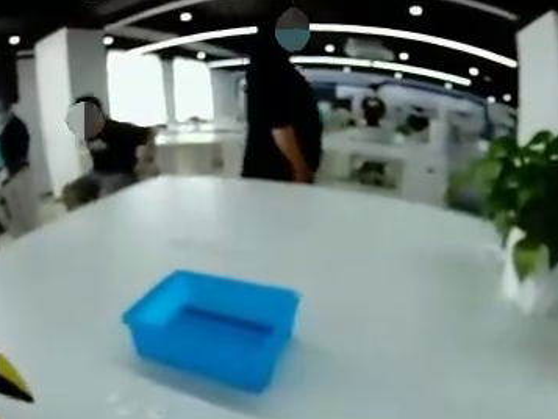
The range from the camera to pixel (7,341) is 0.308 meters.
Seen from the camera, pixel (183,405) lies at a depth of 0.258 meters.
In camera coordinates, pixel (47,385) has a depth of 0.252 meters.
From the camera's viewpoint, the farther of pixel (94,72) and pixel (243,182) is pixel (94,72).
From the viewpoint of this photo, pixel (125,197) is 0.983 meters away.
